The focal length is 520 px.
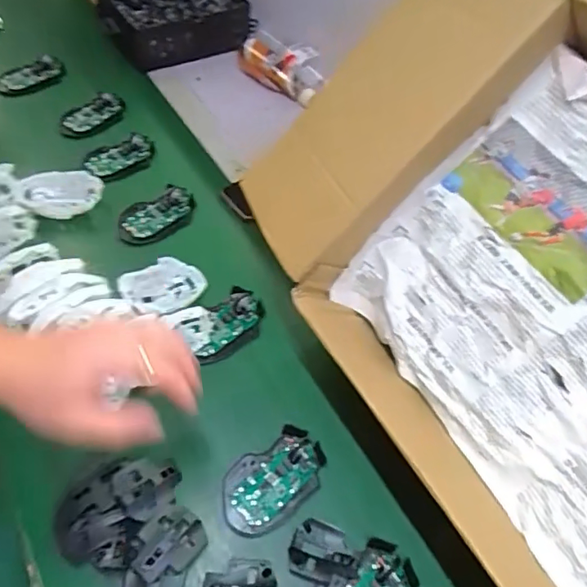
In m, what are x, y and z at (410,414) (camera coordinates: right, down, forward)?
(0.112, 0.114, 0.502)

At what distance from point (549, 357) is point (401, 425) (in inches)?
5.82

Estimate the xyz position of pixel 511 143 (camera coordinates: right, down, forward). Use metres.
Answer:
(0.210, -0.145, 0.488)

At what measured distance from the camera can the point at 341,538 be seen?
52.9 centimetres

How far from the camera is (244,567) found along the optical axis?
510 mm

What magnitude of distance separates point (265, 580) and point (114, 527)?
5.83 inches

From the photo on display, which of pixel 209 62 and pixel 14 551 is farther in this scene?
pixel 209 62

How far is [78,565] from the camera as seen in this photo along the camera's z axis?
1.652 ft

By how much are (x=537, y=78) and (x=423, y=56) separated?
0.146 metres

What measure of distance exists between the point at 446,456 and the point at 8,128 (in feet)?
3.171

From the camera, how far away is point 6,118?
964 millimetres

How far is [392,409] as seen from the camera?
489 millimetres

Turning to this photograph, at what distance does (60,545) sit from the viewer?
20.16 inches

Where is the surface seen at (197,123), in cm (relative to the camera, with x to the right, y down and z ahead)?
(-18.7, -33.1, 99.3)

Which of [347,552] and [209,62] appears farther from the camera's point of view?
[209,62]

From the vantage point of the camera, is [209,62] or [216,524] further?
[209,62]

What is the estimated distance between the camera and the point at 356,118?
25.16 inches

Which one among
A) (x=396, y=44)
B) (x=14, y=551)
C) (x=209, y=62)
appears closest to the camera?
(x=14, y=551)

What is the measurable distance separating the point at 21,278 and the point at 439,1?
0.553 meters

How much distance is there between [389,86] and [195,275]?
33.8 centimetres

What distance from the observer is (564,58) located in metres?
0.448

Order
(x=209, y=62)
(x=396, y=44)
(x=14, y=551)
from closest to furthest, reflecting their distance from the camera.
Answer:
(x=14, y=551) < (x=396, y=44) < (x=209, y=62)

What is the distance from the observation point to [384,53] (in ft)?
1.892
